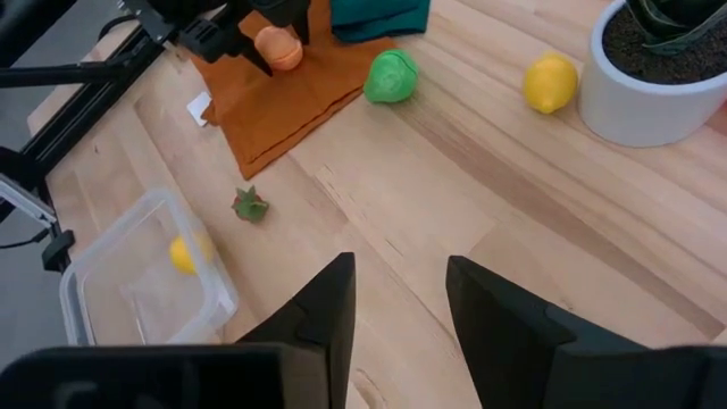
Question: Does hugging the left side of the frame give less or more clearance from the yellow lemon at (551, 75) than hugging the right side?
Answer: more

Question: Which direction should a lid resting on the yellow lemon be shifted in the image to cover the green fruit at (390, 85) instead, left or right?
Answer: left

